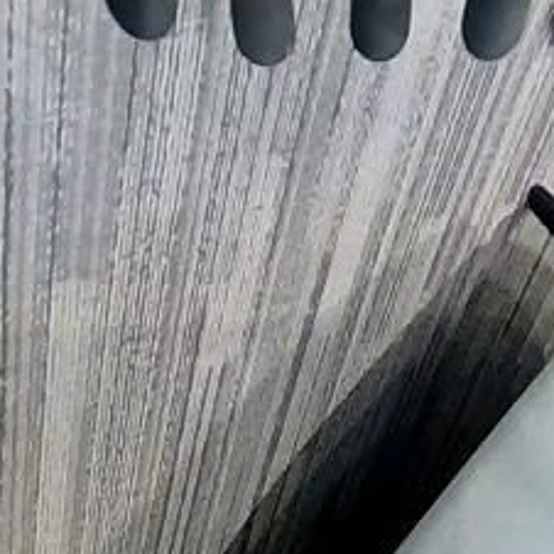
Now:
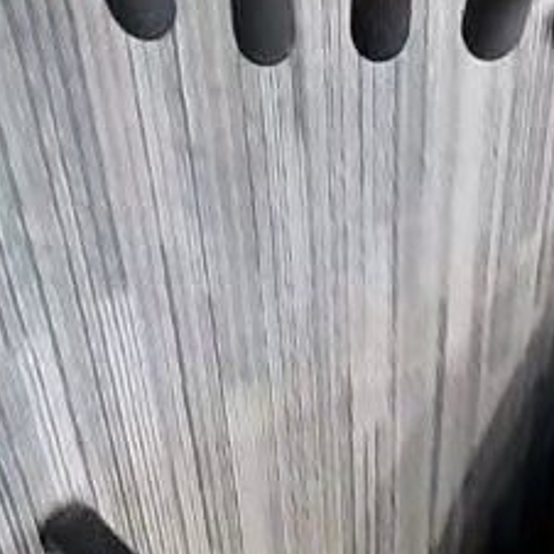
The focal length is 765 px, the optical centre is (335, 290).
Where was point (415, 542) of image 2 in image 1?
[239, 492]
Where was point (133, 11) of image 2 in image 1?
on the gripper
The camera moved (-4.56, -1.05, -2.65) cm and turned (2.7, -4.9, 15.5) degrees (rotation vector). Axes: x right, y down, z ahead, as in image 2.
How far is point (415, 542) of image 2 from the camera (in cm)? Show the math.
Match in image 1: (239, 492)
Lens distortion: small
With the camera's turn undone = (239, 492) rotated by (-2.7, 4.9, -15.5) degrees = (366, 540)
Shift in x = 366 − 415 = -49 px
Pixels from centre = 366 − 335 = 31 px
Depth = (focal length × move right − pixels from centre × move ahead) ÷ shift = (765 × (-4.56) − 31 × (-2.65)) ÷ (-49) = (-3488.4 − (-82.15)) ÷ (-49) = -3406.25 ÷ (-49) = 69.5 cm
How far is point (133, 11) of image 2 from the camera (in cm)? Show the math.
Match in image 1: it moves with the camera, so can't triangulate
Estimated depth ≈ 15.2 cm
